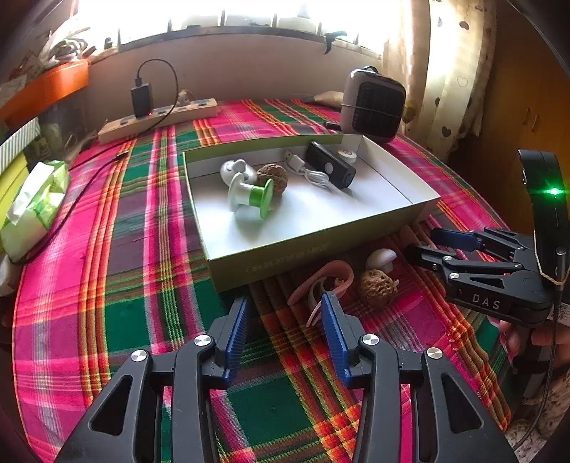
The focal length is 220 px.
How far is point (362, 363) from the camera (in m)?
0.067
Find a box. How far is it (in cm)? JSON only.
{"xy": [309, 224], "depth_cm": 18.9}
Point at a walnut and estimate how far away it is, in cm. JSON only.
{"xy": [270, 171], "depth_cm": 18.9}
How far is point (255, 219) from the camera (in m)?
0.184
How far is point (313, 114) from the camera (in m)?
0.433
